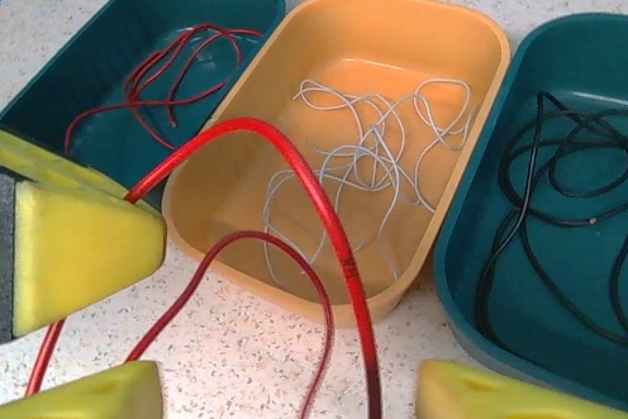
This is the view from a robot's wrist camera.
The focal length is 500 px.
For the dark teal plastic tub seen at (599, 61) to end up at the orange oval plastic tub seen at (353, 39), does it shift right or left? left
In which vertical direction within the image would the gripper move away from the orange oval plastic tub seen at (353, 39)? down
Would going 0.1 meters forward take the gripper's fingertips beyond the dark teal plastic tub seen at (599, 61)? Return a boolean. false
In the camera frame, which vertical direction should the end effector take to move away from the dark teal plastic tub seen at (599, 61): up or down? down
